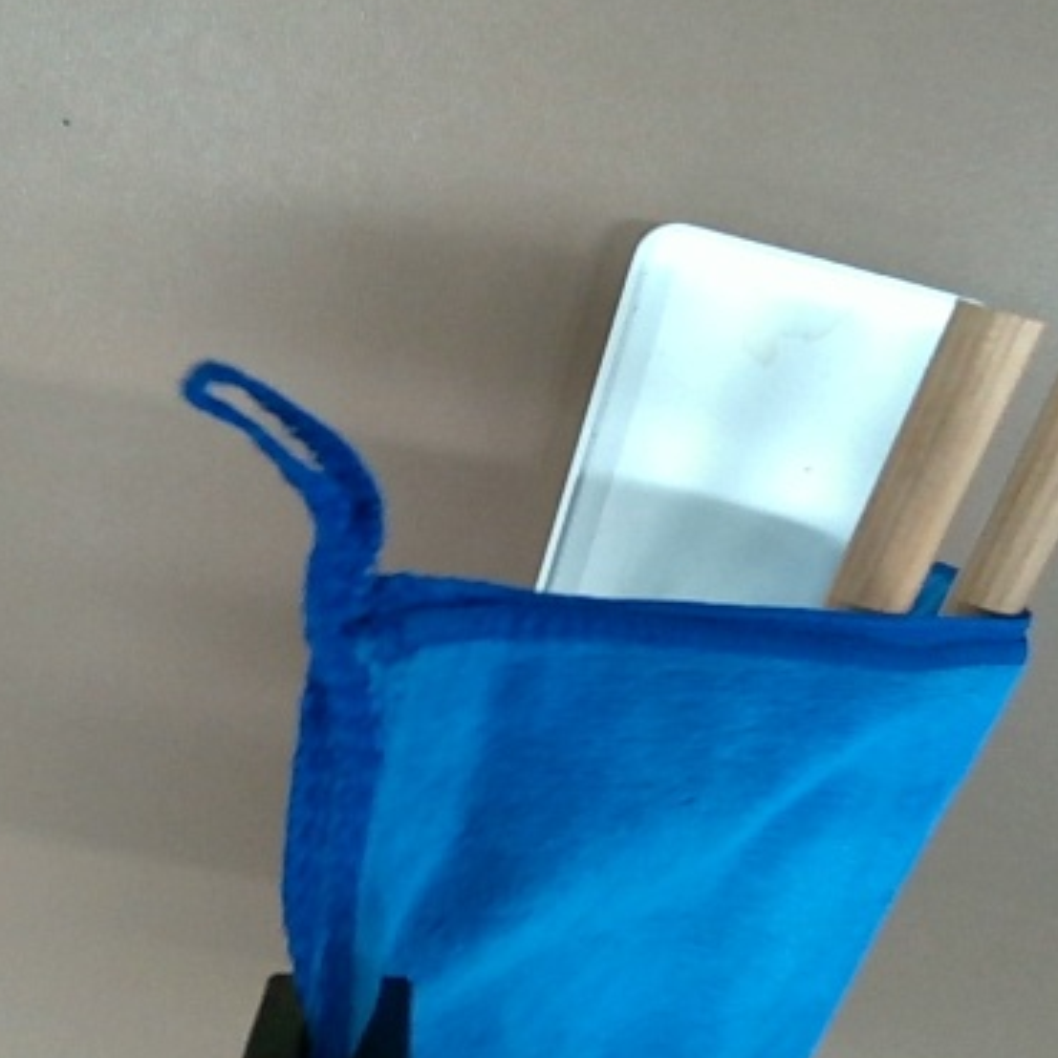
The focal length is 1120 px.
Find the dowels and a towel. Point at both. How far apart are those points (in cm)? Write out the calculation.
Dowels: at (927, 457), depth ≈ 20.0 cm
Towel: at (629, 855), depth ≈ 21.7 cm
Offset in the image plane ≈ 9.0 cm
Depth offset = 21.7 - 20.0 = 1.7 cm
Straight-line distance = √(offset in the image plane² + depth offset²) = √(9.0² + 1.7²) = 9.2 cm
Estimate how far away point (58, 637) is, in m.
0.353
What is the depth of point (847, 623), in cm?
21.2
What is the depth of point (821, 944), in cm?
25.6
